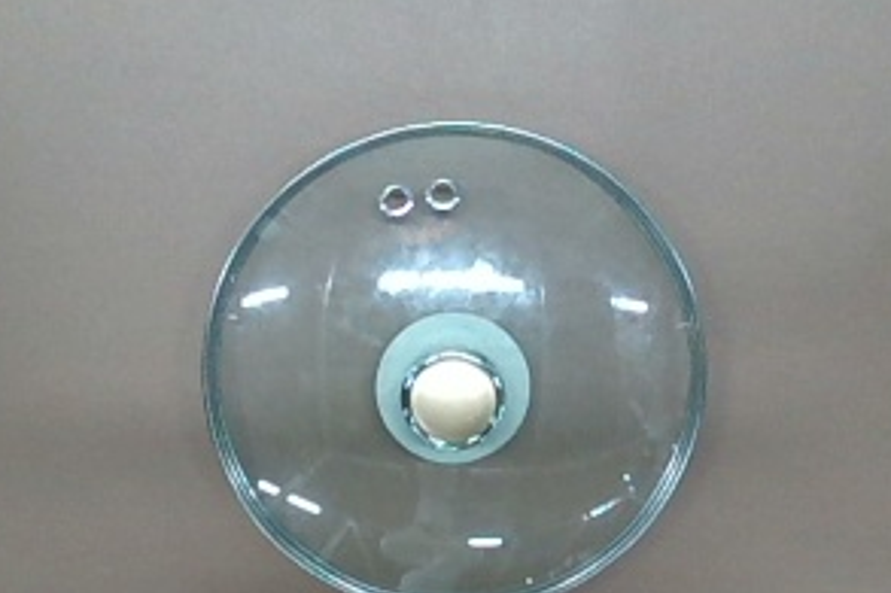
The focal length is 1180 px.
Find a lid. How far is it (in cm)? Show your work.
Pixel: (460, 351)
Edges: (205, 371), (703, 371)
Size in the image = 703 - 205 = 498 px
Actual size ≈ 23.7 cm
Depth = focal length * actual size / size in the image = 1180 * 23.7 / 498 = 56.2 cm
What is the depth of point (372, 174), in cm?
54.4
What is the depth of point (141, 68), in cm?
53.6
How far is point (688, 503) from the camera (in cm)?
57.9
